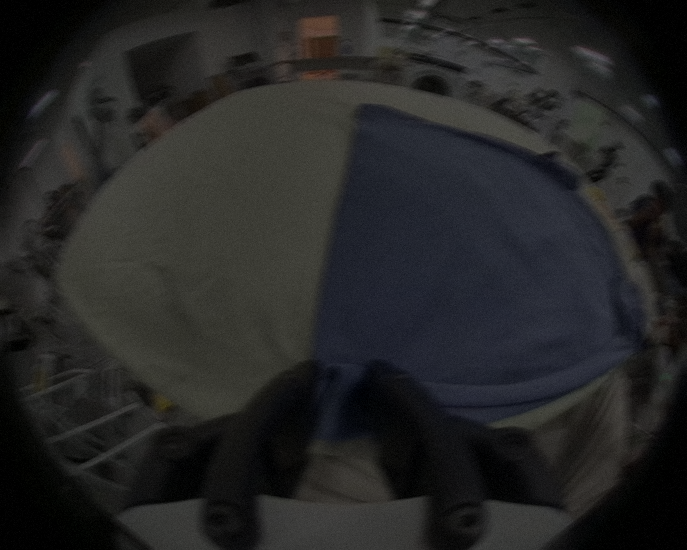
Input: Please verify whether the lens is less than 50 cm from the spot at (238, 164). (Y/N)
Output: Y
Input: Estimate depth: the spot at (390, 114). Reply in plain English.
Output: The camera sees the spot at (390, 114) at a depth of 28.7 cm.
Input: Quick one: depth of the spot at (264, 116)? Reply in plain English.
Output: The spot at (264, 116) sits 31.2 cm from the camera.
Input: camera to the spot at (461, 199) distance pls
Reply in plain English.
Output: The camera is separated from the spot at (461, 199) by 21.4 cm.
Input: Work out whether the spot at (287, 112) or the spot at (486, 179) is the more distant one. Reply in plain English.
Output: In terms of distance to the camera, between the spot at (287, 112) and the spot at (486, 179) the larger belongs to the spot at (287, 112).
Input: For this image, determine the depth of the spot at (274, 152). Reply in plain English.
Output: From the viewpoint of this photo, the spot at (274, 152) is 22.5 cm away.
